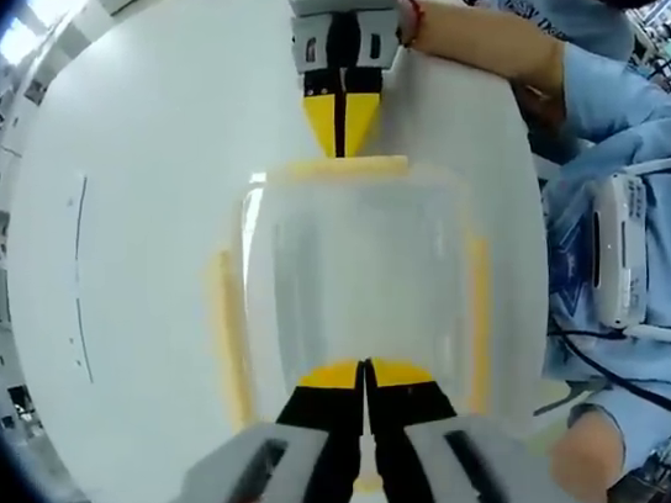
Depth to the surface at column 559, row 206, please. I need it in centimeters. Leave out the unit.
24.3

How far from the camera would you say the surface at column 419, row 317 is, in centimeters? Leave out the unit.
19.7

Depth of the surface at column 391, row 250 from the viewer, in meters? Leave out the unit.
0.202

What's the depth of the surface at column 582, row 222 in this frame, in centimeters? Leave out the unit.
20.0

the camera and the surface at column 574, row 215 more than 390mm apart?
nope

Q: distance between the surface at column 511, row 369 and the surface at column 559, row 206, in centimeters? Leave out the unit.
22.0

